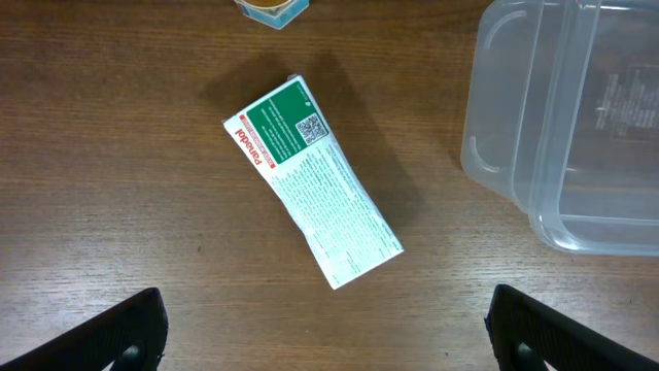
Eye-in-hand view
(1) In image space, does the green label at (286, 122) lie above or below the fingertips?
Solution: The green label at (286, 122) appears above the fingertips in the photo.
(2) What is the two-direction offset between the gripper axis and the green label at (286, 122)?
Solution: It's 2.4 cm left and 2.3 cm up.
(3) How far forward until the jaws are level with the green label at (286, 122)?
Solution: Roughly 11.1 cm ahead of the tips.
